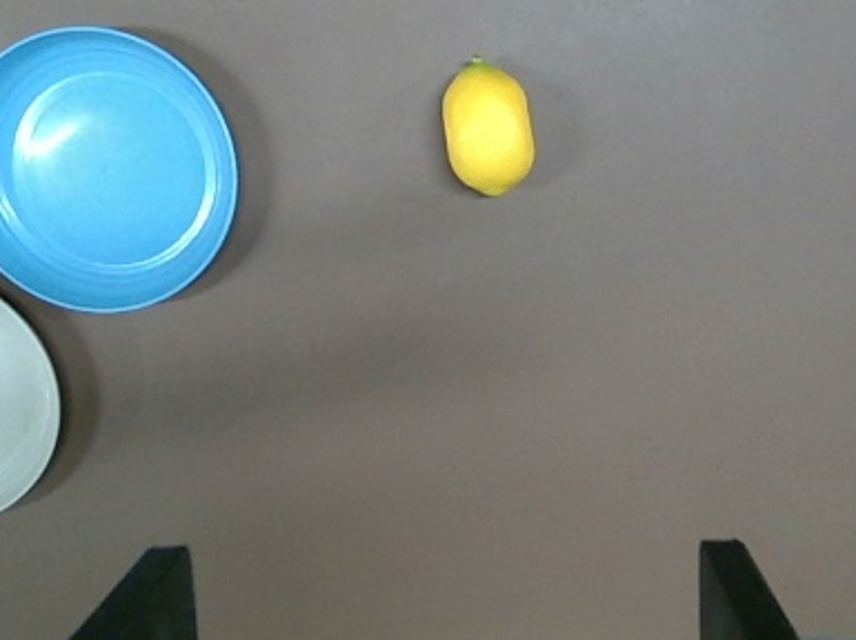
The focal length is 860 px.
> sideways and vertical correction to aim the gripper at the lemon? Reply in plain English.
Translate 0.1 centimeters right and 10.2 centimeters up.
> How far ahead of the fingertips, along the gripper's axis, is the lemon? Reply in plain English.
40.7 centimeters more.
